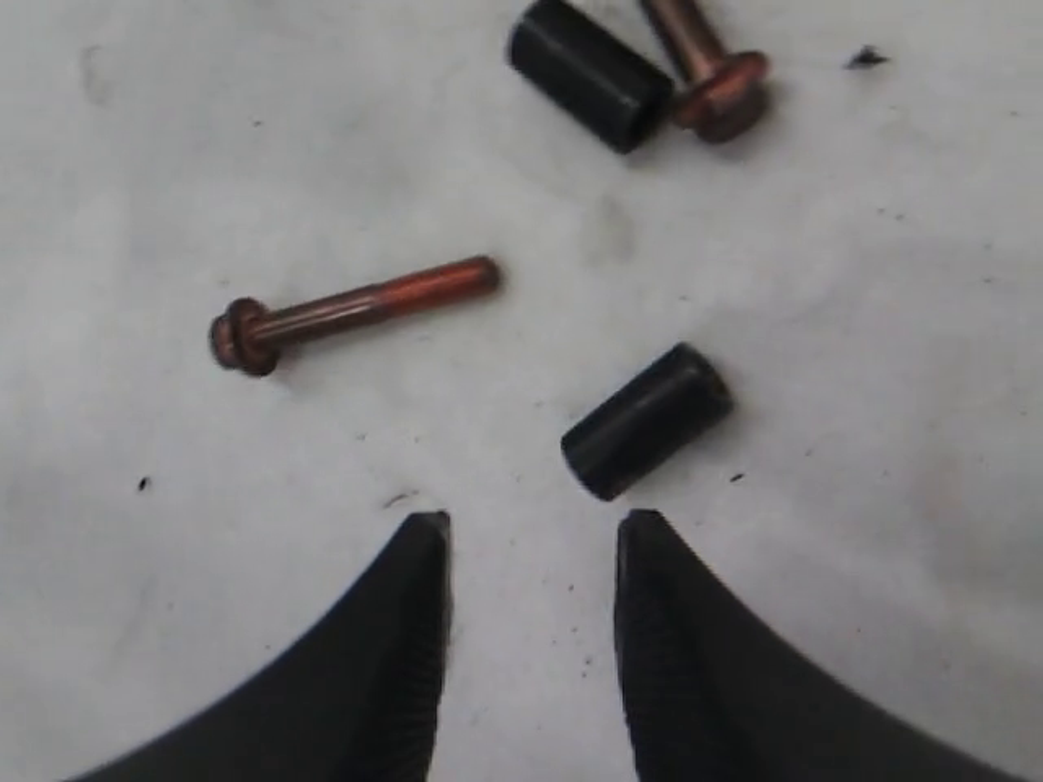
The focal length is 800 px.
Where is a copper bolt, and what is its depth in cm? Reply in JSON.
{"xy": [248, 334], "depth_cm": 19.9}
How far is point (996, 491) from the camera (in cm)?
15.6
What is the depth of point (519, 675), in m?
0.191
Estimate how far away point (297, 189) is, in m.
0.208
